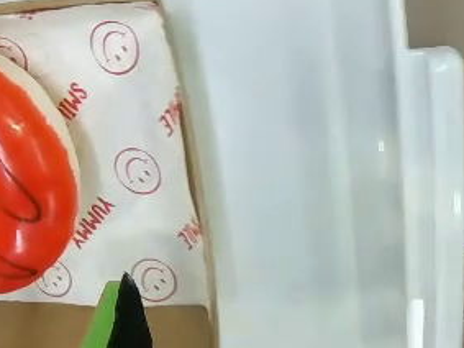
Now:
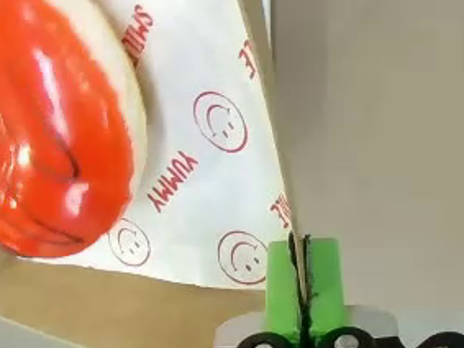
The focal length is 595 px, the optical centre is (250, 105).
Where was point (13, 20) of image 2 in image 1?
moved
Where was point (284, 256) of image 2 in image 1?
moved
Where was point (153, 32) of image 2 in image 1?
moved
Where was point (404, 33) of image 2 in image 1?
out of view
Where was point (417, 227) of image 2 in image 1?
out of view
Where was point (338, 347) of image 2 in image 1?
on the gripper
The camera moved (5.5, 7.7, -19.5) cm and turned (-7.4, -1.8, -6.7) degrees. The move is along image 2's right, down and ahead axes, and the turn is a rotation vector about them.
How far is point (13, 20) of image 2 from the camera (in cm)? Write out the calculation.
In image 1: it moved, so can't triangulate
Depth by eye ≈ 13.0 cm
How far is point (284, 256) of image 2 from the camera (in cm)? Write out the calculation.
In image 1: it moved, so can't triangulate
Depth by eye ≈ 13.4 cm
